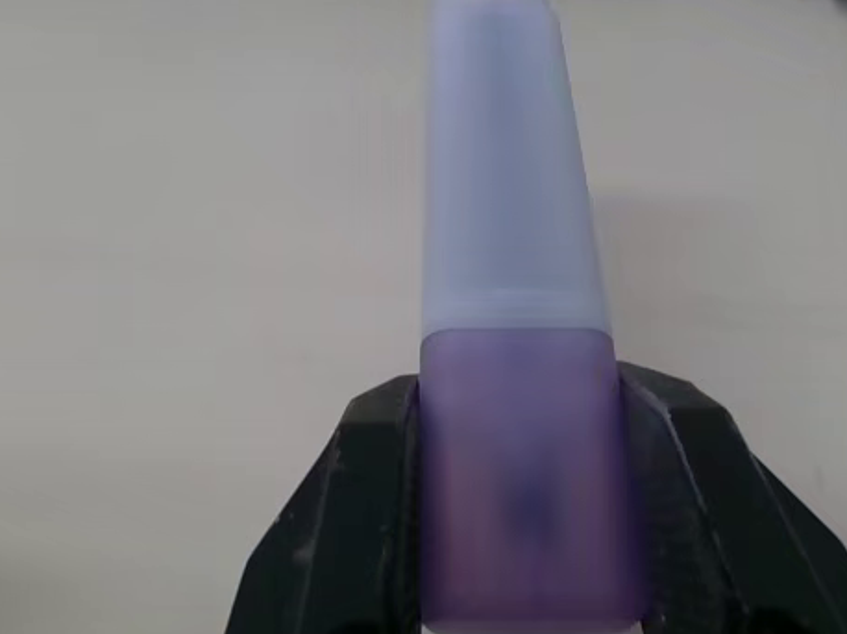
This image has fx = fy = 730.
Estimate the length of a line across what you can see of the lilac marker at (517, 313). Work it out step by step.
True size ≈ 2.3 cm
Edges: (423, 315), (604, 313)
Size in the image = √((604 − 423)² + (315 − 313)²) = 181 px
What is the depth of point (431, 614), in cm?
7.7
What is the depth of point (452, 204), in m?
0.10
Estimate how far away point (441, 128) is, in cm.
11.6
